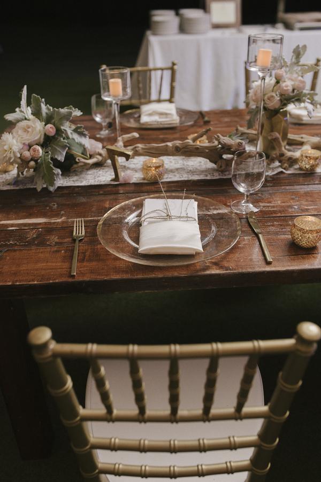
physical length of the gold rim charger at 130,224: 34 cm
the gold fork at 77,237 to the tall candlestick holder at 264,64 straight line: 74 cm
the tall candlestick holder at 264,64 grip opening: 10 cm
